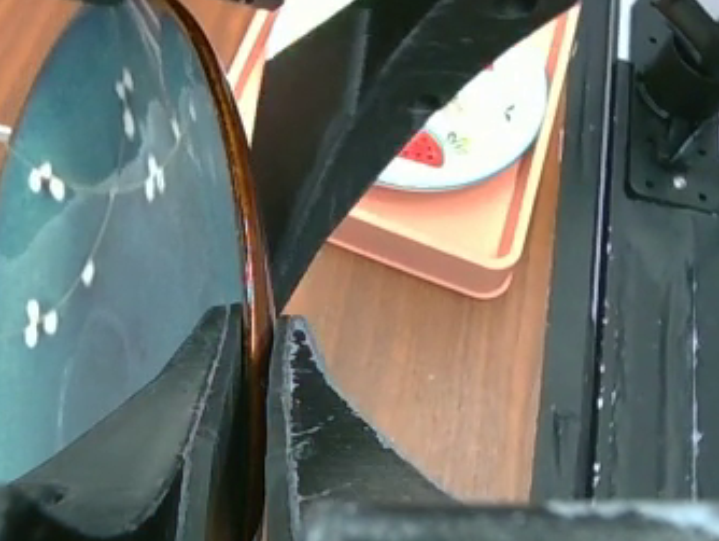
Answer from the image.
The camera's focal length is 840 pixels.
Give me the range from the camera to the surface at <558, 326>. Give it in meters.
About 0.585 meters.

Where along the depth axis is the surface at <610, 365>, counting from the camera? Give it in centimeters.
About 57.3 centimeters.

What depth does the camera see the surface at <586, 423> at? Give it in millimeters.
About 556 millimeters.

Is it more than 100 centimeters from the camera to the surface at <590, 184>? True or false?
False.

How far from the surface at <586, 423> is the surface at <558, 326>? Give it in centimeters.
About 6.7 centimeters.

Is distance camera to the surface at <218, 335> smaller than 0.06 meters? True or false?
False.

